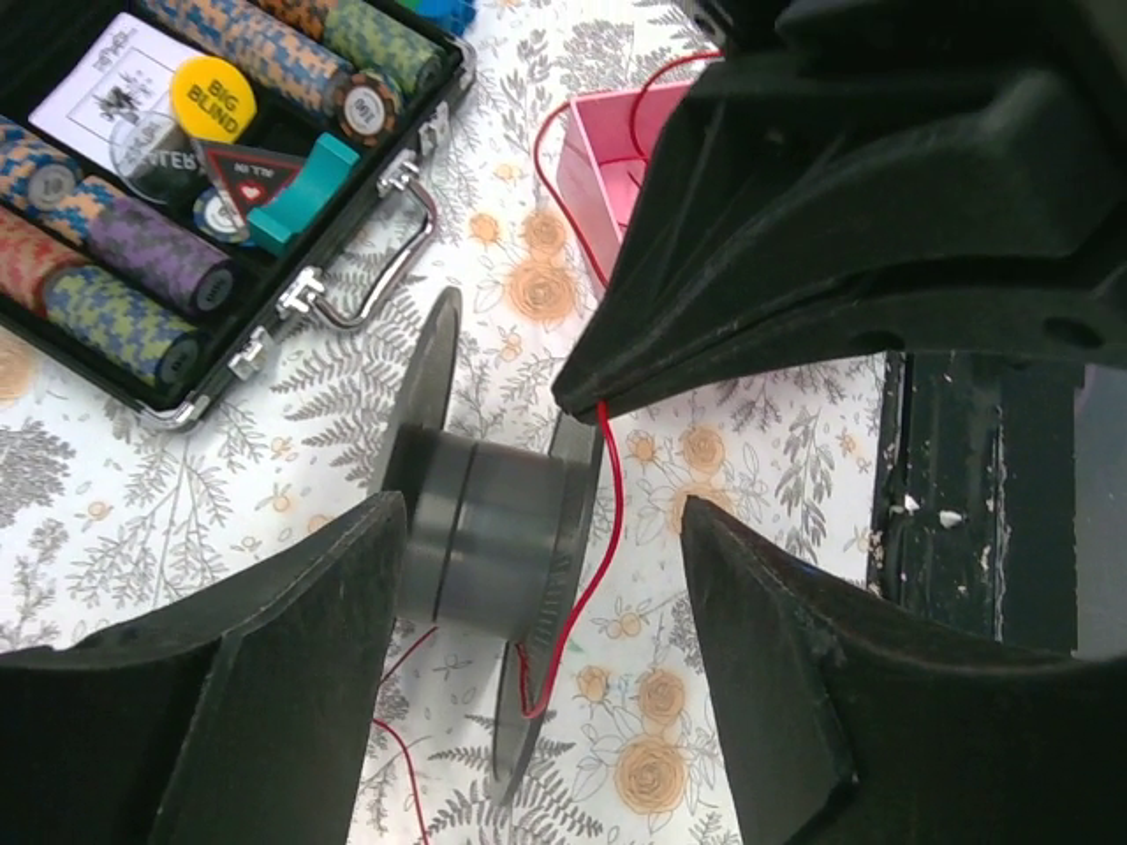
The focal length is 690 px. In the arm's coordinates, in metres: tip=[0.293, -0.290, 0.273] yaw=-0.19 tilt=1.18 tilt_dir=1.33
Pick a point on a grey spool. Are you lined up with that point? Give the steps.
Grey spool: pixel (499, 511)
Where the gripper would land, going straight down: (506, 565)
Offset right in the picture ≈ -0.003 m
Offset up in the picture ≈ 0.020 m
Picture right, in the arm's axes = (cos(yaw), sin(yaw)) = (cos(-0.19), sin(-0.19)) = (0.982, -0.189)
Picture up, in the arm's axes = (-sin(yaw), cos(yaw)) = (0.189, 0.982)
Move = offset right × picture right + offset up × picture up = -0.003 × (0.982, -0.189) + 0.020 × (0.189, 0.982) = (0.001, 0.020) m
Goal = tip + move = (0.293, -0.290) + (0.001, 0.020) = (0.294, -0.270) m
Distance to move = √(0.001² + 0.020²) = 0.02002 m
Lined up (within 0.02 m)? 0.02002 ≥ 0.02, so no
